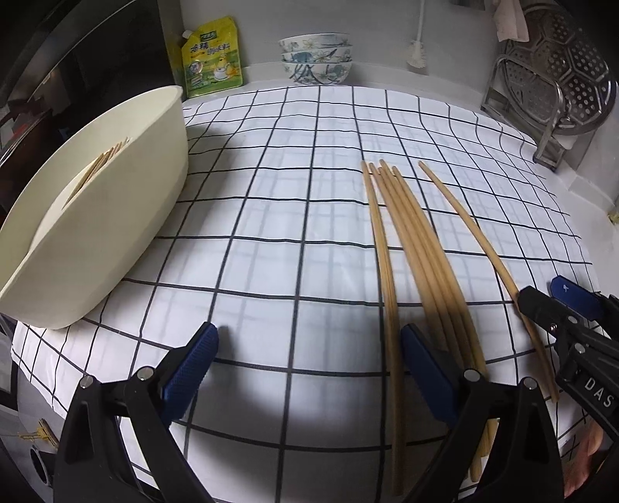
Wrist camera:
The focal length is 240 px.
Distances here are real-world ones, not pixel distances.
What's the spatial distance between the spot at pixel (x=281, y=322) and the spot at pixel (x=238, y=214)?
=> 8.7 centimetres.
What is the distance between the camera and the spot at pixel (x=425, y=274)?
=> 13.1 centimetres.
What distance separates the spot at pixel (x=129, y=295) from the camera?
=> 12.7 centimetres.
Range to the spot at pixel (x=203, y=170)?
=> 19.8 centimetres.
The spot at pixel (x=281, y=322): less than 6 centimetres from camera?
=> No.
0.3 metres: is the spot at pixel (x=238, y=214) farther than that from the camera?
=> No.
